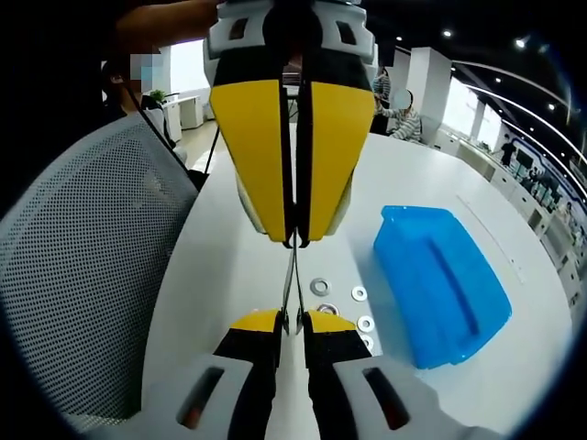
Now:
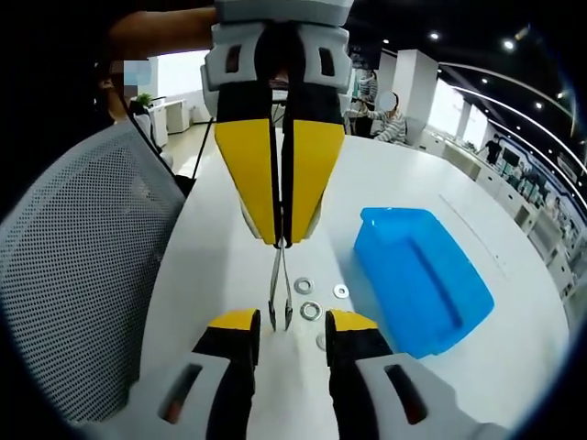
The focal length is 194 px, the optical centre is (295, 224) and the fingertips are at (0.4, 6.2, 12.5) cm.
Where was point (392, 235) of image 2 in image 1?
[412, 235]
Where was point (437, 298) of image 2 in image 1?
[455, 303]
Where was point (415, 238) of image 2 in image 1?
[435, 239]
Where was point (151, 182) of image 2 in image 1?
[163, 176]
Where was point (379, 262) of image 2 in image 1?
[400, 263]
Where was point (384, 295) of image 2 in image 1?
[404, 299]
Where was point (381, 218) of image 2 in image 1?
[401, 217]
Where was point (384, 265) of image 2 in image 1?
[406, 267]
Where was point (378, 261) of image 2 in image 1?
[399, 262]
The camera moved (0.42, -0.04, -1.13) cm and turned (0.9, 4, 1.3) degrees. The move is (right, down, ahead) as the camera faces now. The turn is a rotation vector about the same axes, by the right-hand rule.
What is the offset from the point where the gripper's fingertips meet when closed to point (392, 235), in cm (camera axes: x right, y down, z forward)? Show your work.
Match in image 1: (412, 235)
Lens distortion: too large to triangulate
Depth by eye ≈ 23.7 cm
Right of the camera ≈ 13.0 cm
Down from the camera ≈ 1.5 cm
Offset = (right, down, depth) − fingertips = (13.0, 1.5, 23.7) − (0.4, 6.2, 12.5) = (12.6, -4.7, 11.2) cm
If I closed now, would that point be between the fingertips? no
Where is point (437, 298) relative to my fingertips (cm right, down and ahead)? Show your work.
Match in image 1: (455, 303)
Lens distortion: too large to triangulate
Depth by eye ≈ 17.4 cm
Right of the camera ≈ 17.0 cm
Down from the camera ≈ 8.9 cm
Offset = (right, down, depth) − fingertips = (17.0, 8.9, 17.4) − (0.4, 6.2, 12.5) = (16.6, 2.7, 4.9) cm
If I closed now, would that point be between the fingertips? no
